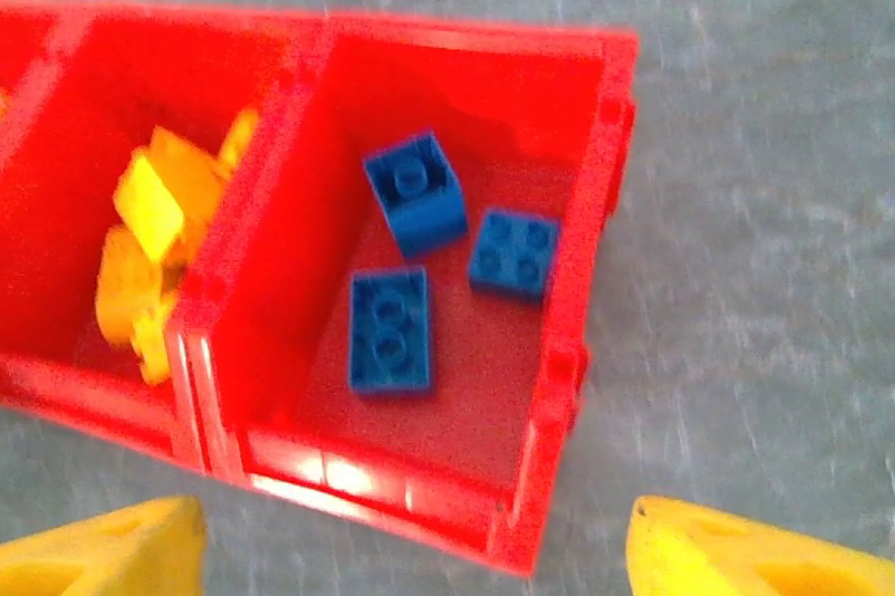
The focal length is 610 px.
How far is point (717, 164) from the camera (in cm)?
26.8
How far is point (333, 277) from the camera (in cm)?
26.8
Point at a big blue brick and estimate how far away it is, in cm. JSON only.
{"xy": [517, 242], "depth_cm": 24.8}
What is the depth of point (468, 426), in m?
0.242
